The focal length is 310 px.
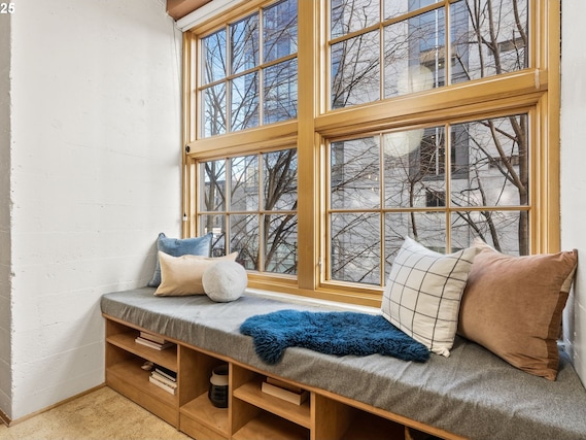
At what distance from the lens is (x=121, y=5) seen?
2129mm

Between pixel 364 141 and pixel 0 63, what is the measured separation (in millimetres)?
2041

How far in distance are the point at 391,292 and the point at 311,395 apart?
0.53 meters

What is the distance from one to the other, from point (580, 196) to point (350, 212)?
101 centimetres

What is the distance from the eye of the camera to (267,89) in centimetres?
213

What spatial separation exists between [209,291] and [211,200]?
34.4 inches

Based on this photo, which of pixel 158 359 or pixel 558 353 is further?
pixel 158 359

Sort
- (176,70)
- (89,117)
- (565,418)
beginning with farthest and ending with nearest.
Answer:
(176,70)
(89,117)
(565,418)

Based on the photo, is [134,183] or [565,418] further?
[134,183]

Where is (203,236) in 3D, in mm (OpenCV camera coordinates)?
(-646, 119, 2262)

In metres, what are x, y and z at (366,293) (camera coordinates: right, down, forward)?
(0.40, 0.40, 1.68)

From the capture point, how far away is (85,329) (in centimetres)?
194

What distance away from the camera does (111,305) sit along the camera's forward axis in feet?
6.30

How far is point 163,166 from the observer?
2.36m

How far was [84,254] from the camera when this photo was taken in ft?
6.33

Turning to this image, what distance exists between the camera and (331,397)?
1.08 m

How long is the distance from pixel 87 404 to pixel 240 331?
1.23 meters

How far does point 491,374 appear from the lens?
3.11 ft

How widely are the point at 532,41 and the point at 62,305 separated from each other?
8.97ft

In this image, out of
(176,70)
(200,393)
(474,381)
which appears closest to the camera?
(474,381)

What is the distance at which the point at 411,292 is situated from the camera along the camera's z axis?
122cm

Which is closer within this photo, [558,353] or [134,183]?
[558,353]

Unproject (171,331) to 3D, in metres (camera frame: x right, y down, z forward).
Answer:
(-0.60, 0.55, 1.56)
